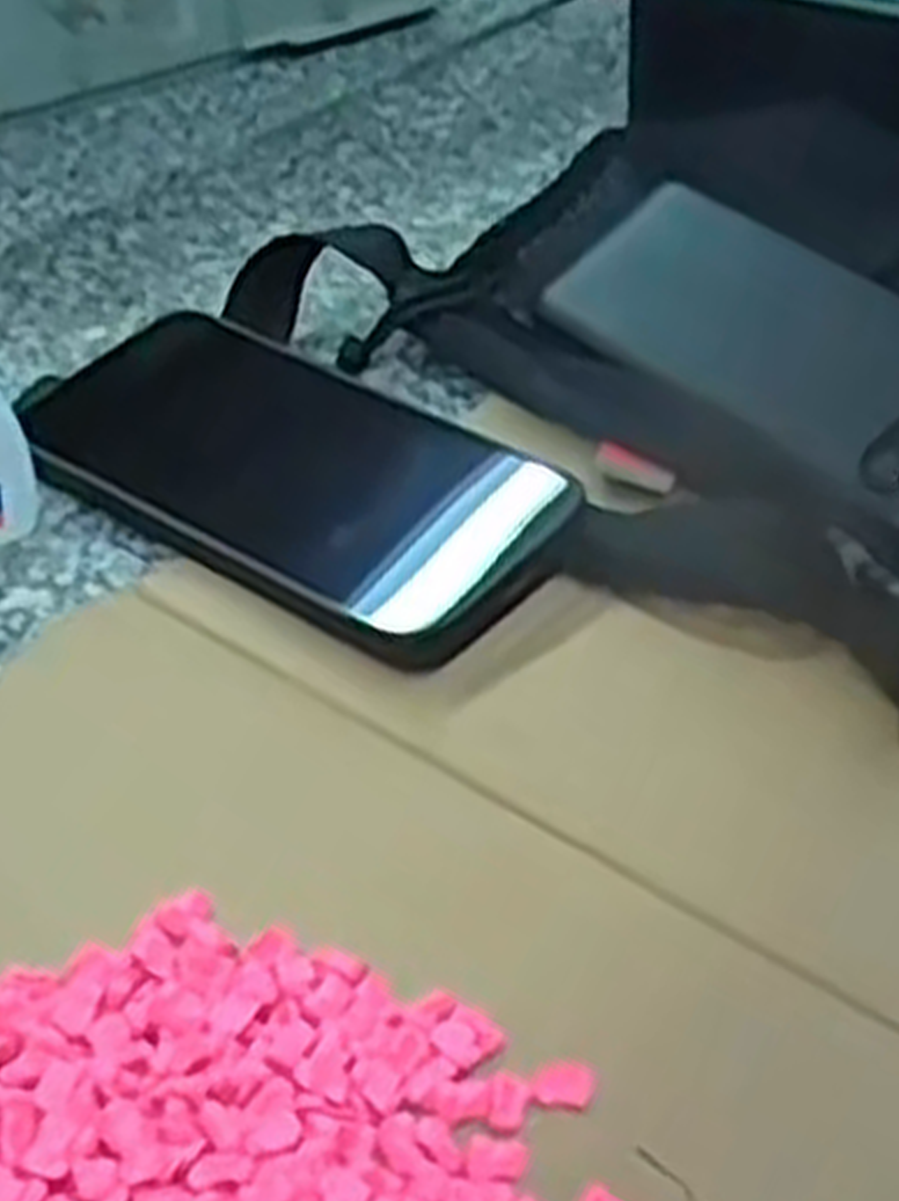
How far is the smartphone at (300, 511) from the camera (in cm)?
47.6
